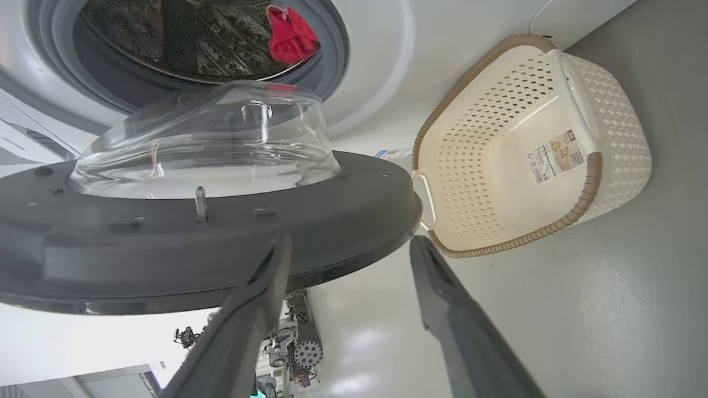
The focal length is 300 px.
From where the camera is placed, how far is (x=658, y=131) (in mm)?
328

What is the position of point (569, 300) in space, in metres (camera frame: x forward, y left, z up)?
(0.446, -0.313, -0.147)

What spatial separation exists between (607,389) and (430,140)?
417 mm

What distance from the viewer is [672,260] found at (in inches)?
12.97

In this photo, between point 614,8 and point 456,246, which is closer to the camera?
point 614,8

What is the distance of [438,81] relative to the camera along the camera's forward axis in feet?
1.345

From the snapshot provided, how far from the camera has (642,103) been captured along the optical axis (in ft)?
1.121

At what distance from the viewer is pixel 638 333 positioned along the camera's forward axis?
36.2cm

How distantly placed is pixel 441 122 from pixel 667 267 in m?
0.323

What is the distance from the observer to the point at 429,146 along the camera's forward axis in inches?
20.25

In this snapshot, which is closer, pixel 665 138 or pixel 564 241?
pixel 665 138

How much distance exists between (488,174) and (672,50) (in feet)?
0.878

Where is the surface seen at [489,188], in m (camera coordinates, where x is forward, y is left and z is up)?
(0.523, -0.231, 0.017)

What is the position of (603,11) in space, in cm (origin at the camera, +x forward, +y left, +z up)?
(30.2, -25.3, 19.0)

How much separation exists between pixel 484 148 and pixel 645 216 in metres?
0.236

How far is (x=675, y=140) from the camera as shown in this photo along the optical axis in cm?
31.4

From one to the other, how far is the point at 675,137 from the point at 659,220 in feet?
0.302

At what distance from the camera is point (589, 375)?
0.415 meters

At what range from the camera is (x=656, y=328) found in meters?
0.345

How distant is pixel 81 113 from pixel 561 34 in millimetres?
553

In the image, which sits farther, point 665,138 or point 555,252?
point 555,252
